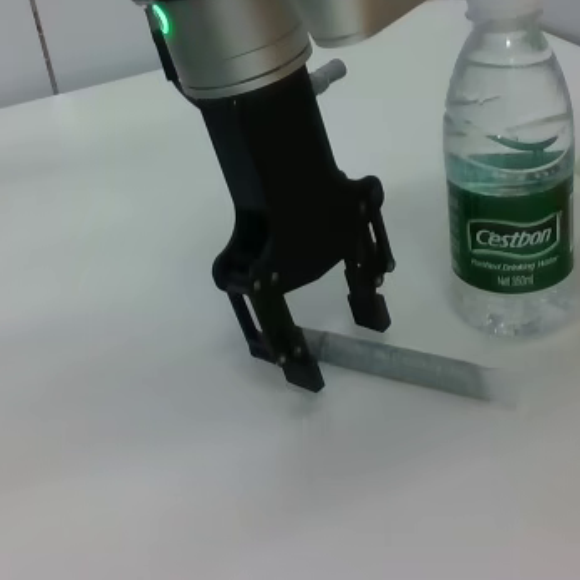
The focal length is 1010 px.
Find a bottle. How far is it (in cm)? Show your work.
Location: (507, 121)
Opposite edges: (445, 148), (572, 148)
Size in the image = 572 − 445 = 127 px
Real size ≈ 5.7 cm
Distance = focal length × real size / size in the image = 1010 × 5.7 / 127 = 45.3 cm
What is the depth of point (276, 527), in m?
0.411
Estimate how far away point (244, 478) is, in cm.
43.9
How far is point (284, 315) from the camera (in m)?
0.438
